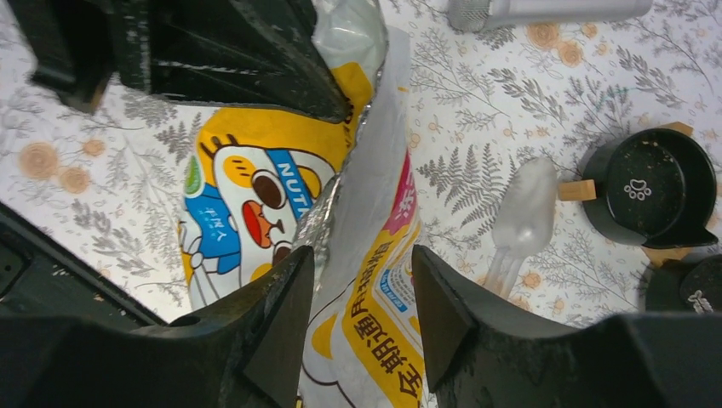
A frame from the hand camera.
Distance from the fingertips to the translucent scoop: 30.7 cm.
